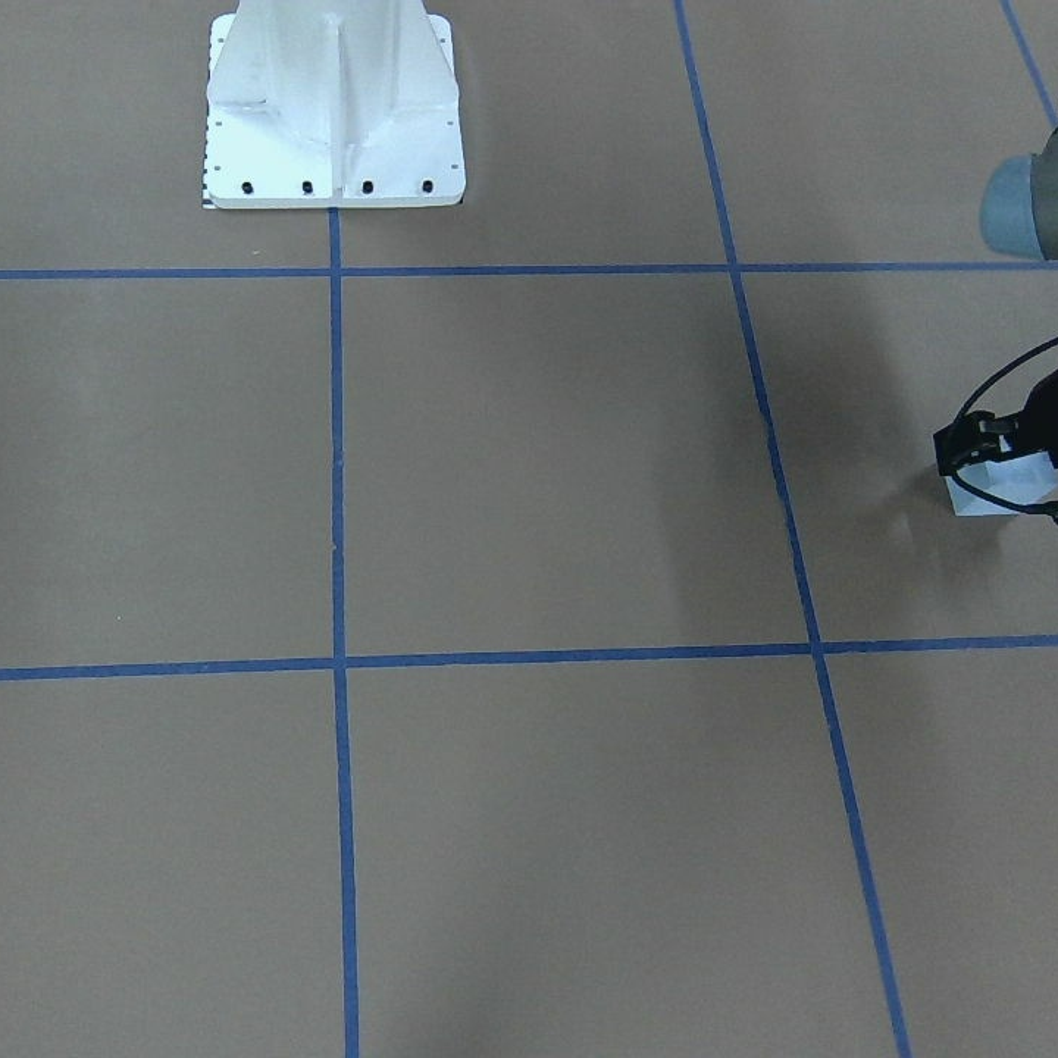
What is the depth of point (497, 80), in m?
1.120
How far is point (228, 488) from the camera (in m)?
0.893
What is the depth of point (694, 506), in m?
0.913
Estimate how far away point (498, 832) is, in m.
0.784
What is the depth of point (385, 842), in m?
0.777
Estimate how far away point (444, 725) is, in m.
0.816
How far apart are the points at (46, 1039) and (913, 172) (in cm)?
114.9
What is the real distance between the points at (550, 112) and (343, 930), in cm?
86.0
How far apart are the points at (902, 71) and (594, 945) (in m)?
1.015
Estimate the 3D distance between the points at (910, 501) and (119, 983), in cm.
77.6
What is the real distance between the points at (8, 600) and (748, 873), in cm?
63.3
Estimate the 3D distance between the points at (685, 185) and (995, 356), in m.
0.351
